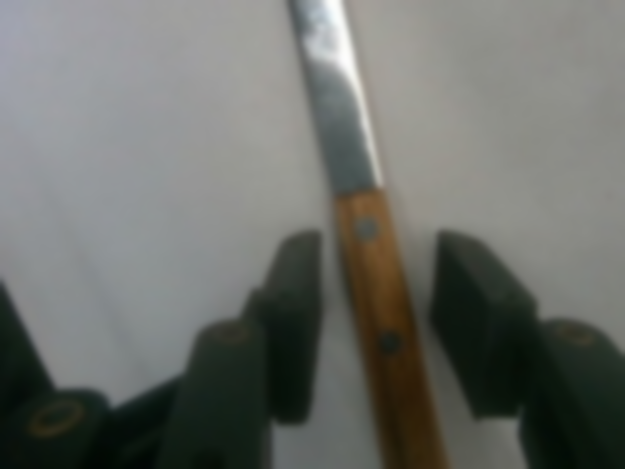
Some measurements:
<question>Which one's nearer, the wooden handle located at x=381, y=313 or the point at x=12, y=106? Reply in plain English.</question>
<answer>Of the wooden handle located at x=381, y=313 and the point at x=12, y=106, nearest the camera position is the wooden handle located at x=381, y=313.</answer>
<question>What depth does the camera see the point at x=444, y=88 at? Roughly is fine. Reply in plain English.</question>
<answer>Measured from the camera, the point at x=444, y=88 is 0.11 m away.</answer>
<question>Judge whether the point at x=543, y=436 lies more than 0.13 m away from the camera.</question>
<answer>No</answer>
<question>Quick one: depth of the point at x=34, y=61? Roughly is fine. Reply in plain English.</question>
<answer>The estimated depth of the point at x=34, y=61 from the camera is 0.13 m.</answer>
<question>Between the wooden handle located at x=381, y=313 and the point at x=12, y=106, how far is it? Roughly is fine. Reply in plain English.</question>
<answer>The real-world distance between the point at x=12, y=106 and the wooden handle located at x=381, y=313 is approximately 0.12 m.</answer>
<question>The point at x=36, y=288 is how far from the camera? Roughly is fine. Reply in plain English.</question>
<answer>The estimated depth of the point at x=36, y=288 from the camera is 0.12 m.</answer>
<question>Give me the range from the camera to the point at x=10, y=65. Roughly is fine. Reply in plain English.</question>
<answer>The point at x=10, y=65 lies at roughly 0.13 m from the camera.</answer>
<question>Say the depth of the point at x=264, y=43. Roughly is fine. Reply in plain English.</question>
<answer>The image puts the point at x=264, y=43 at a depth of 0.12 m.</answer>
